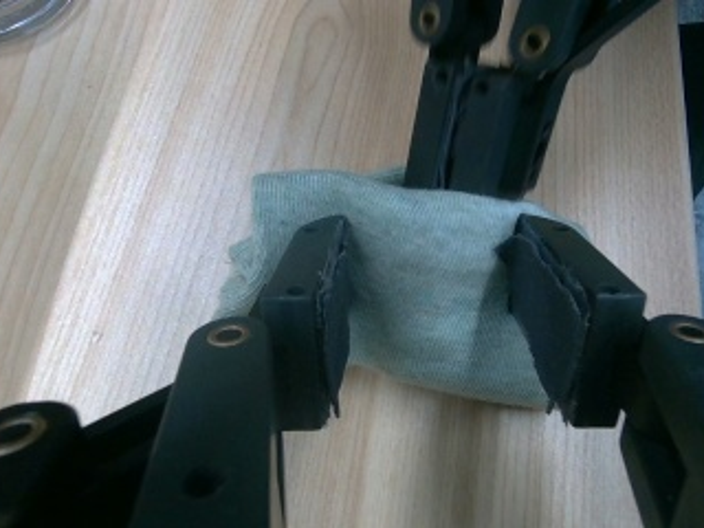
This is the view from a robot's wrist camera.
The spot at (240, 357) and the spot at (137, 353) differ in depth, and the closer of them is the spot at (240, 357).
Of the pair the spot at (379, 469) and the spot at (133, 438), the one farther out is the spot at (379, 469).
From the lens, the spot at (641, 399) is about 2.6 inches away.
Between the spot at (137, 353) and the spot at (240, 357), the distance is 3.1 inches.
Taking depth into account, the spot at (47, 97) and the spot at (133, 438) are 5.5 inches apart.
With the spot at (630, 441) set to zero depth, the spot at (47, 97) sits at 3.8 inches.
Measured in 3D, the distance from the spot at (641, 399) to the spot at (379, 469) is 2.7 inches.
